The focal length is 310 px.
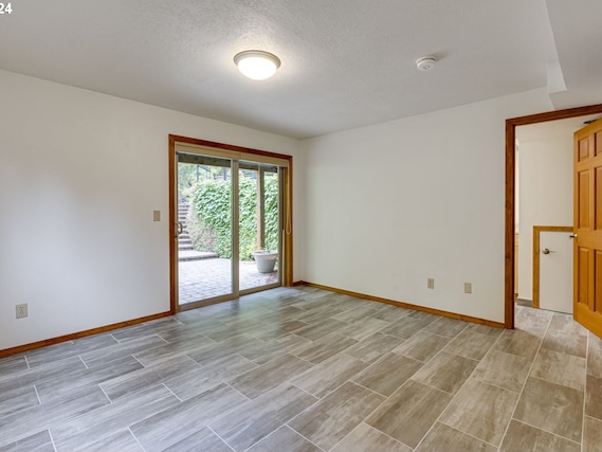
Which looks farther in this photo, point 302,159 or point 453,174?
point 302,159

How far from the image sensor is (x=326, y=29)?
208cm

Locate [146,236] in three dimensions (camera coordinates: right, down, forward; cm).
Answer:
(-179, 12, 359)

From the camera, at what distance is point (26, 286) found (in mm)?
2831

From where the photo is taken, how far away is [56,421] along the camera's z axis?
1.84m

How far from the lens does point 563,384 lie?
219cm

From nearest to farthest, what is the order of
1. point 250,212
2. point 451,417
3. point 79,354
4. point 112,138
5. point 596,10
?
1. point 596,10
2. point 451,417
3. point 79,354
4. point 112,138
5. point 250,212

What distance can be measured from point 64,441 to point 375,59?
3.23 metres

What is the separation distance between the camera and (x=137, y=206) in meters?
3.50

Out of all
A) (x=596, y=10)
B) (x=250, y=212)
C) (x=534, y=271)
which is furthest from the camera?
(x=250, y=212)

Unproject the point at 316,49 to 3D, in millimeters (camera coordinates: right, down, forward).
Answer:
(120, -1334, 2333)

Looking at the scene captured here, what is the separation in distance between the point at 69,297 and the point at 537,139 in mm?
5842

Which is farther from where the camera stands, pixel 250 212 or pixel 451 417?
pixel 250 212

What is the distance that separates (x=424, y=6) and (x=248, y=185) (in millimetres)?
3557

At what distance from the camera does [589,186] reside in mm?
3164

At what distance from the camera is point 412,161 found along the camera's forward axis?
3.97m

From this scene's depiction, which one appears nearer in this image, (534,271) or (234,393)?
(234,393)

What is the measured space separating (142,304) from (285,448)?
2628mm

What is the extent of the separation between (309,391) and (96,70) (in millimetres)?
3147

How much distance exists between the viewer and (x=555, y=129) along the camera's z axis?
12.2 feet

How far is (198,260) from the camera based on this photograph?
4.67m

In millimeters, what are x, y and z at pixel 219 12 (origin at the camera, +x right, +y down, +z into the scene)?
(-503, -1320, 1913)

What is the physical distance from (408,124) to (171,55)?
2863 mm
